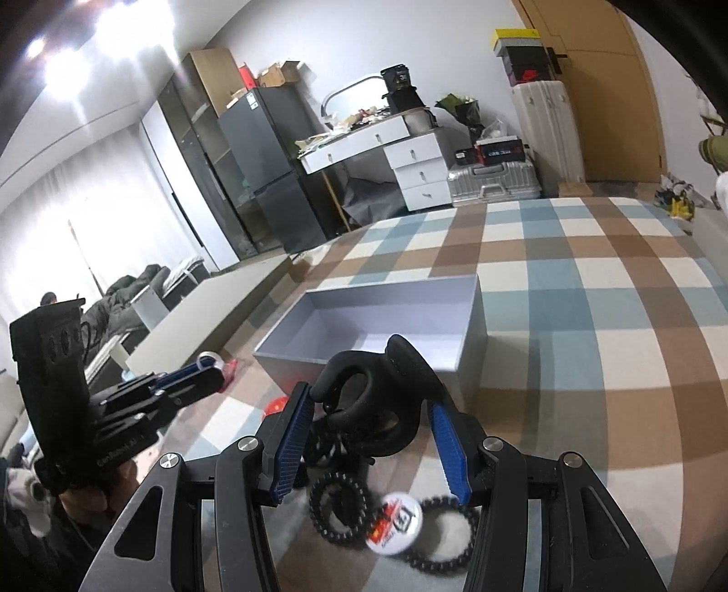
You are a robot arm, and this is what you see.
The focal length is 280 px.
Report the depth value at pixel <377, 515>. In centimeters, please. 14.3 cm
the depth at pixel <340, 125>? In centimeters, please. 156.4 cm
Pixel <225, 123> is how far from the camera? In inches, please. 64.1 in
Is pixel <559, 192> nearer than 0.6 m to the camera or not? nope
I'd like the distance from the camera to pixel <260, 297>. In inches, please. 17.9 in
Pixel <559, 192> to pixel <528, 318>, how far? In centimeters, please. 130.3 cm
